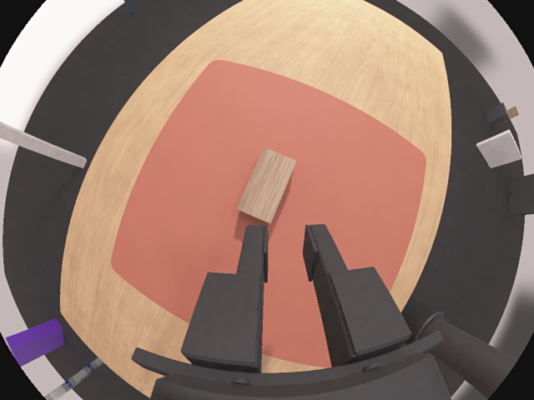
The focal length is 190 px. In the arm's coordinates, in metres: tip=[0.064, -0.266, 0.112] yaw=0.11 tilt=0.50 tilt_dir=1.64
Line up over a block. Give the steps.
Block: at (266, 185)
Spot straight below the gripper: (275, 230)
Gap right in the picture ≈ -0.011 m
Gap up in the picture ≈ 0.049 m
Picture right, in the arm's axes = (cos(yaw), sin(yaw)) = (cos(0.11), sin(0.11)) = (0.994, 0.110)
Picture up, in the arm's axes = (-sin(yaw), cos(yaw)) = (-0.110, 0.994)
Move = gap right × picture right + gap up × picture up = -0.011 × (0.994, 0.110) + 0.049 × (-0.110, 0.994) = (-0.016, 0.047) m
New position = tip + move = (0.064, -0.266) + (-0.016, 0.047) = (0.048, -0.219) m
Distance to move = √((-0.016)² + 0.047²) = 0.050 m
Lined up before the move (within 0.02 m)? 0.050 ≥ 0.02, so no
